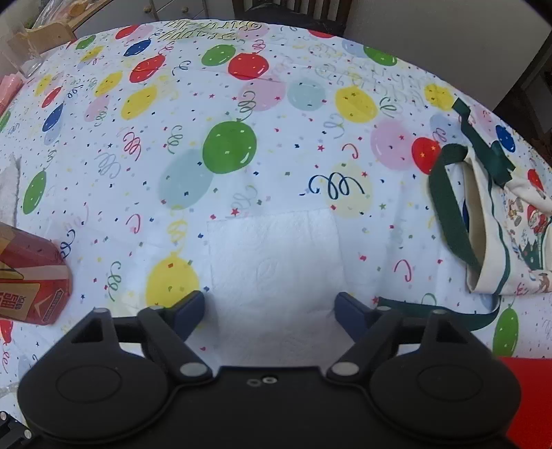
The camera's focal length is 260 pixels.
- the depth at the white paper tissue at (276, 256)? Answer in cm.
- roughly 16.1 cm
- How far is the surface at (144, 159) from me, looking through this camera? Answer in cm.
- roughly 18.5 cm
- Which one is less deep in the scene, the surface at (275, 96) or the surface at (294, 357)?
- the surface at (294, 357)
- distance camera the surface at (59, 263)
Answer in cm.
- roughly 15.0 cm
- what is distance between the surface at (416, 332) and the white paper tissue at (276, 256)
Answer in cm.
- roughly 9.7 cm
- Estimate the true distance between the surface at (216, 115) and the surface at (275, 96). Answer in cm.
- roughly 5.3 cm
